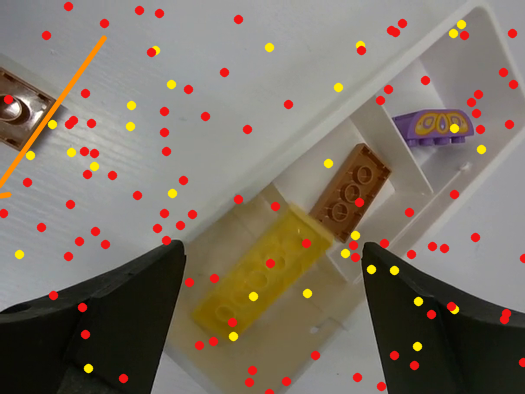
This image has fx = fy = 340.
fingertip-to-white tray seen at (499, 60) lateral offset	right 14.9 cm
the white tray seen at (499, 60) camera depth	22.6 cm
